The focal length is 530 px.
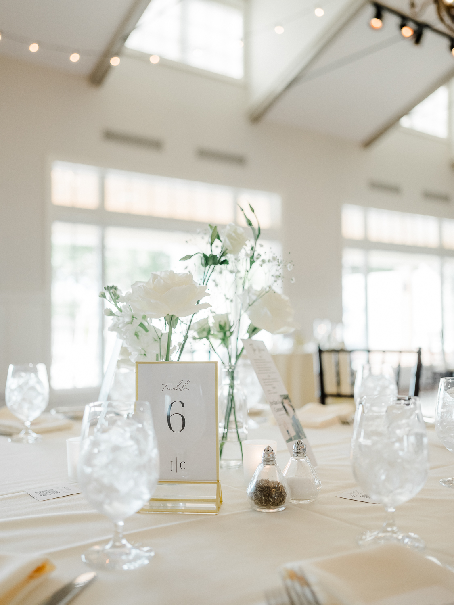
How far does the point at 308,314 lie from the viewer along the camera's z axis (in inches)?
293

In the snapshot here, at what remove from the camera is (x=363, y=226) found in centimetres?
844

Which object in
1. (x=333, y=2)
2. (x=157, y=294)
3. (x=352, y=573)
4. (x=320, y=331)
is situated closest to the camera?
(x=352, y=573)

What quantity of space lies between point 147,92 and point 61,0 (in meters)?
1.66

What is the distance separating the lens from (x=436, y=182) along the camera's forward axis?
30.6 feet

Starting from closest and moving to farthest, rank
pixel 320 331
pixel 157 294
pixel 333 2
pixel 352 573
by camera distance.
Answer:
pixel 352 573, pixel 157 294, pixel 333 2, pixel 320 331

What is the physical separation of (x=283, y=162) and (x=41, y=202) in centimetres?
338

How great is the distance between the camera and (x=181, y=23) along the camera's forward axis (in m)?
6.75

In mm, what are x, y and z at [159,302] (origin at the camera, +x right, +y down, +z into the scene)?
(-119, 0, 936)

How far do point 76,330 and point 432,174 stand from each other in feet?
21.9

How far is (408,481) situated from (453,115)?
1016 centimetres

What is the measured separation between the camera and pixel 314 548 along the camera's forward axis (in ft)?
2.30

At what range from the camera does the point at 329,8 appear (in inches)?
223

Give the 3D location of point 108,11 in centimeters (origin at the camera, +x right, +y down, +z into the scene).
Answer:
(-110, -269, 491)

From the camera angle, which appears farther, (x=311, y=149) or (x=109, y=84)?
(x=311, y=149)

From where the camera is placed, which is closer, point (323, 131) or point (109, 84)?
point (109, 84)

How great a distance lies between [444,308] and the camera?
31.7ft

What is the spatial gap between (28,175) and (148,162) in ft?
4.61

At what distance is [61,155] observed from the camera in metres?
5.79

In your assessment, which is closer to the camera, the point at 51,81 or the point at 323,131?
the point at 51,81

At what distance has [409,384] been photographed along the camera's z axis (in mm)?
8523

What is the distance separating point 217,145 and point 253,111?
0.69 metres

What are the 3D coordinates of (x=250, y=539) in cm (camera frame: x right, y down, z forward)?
(3, 33, 73)
